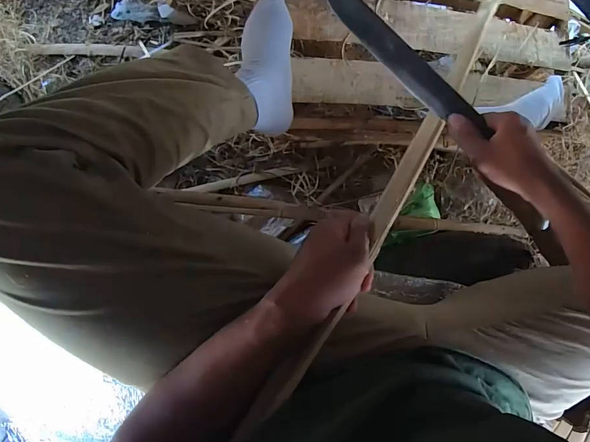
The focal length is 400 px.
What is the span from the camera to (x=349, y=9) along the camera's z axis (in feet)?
1.389

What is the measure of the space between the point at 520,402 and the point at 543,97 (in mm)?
533

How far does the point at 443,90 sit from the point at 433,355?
0.300 metres

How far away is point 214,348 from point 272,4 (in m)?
0.548

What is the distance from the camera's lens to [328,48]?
0.782 m

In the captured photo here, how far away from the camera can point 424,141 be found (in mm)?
441

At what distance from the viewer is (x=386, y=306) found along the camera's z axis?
447 millimetres

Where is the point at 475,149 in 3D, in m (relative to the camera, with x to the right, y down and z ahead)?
(0.207, -0.083, 0.426)

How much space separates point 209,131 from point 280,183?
503 mm

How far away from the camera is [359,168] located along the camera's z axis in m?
1.022

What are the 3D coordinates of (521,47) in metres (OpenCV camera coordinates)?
(0.438, -0.345, 0.646)

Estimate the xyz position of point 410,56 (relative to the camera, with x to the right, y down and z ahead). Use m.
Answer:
(0.131, -0.193, 0.428)

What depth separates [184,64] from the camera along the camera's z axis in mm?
504

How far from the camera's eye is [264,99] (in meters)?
0.583

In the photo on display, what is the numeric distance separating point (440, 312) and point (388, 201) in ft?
0.503

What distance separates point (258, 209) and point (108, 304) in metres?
0.515

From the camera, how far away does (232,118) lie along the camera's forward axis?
543mm

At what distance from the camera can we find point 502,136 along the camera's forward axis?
0.400 meters
